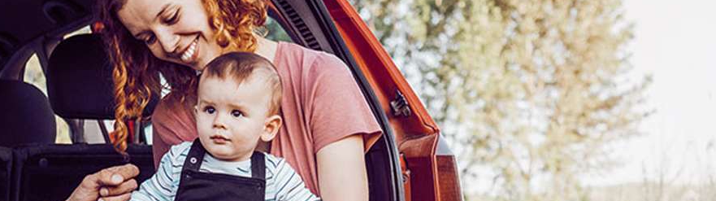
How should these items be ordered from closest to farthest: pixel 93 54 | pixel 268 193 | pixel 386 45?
pixel 268 193 → pixel 93 54 → pixel 386 45

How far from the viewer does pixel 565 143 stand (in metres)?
15.4

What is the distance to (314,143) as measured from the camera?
2474 millimetres

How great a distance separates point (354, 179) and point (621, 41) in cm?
1442

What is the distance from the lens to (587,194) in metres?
8.16

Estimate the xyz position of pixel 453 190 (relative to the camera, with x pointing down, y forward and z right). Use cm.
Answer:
(17, 257, 18)

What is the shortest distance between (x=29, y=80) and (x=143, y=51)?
8.53 ft

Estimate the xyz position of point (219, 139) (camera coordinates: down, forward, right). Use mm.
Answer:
(66, 2404, -237)

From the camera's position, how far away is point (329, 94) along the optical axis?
246 centimetres

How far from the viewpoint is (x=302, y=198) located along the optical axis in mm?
2422

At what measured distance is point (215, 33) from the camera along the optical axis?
2.51m

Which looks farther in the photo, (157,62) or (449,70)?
(449,70)

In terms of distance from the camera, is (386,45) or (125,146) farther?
(386,45)

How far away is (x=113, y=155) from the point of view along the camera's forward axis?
3778 mm

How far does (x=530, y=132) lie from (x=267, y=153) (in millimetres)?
12997

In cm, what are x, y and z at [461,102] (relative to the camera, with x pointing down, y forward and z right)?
(2, 1532, 114)

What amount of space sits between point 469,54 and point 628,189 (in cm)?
813

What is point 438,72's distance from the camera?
1557 centimetres

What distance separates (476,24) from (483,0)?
0.33 metres

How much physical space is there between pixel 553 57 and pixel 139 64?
44.2 feet

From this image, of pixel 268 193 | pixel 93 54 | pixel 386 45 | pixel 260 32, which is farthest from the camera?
pixel 386 45

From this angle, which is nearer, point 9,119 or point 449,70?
point 9,119

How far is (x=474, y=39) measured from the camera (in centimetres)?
1517
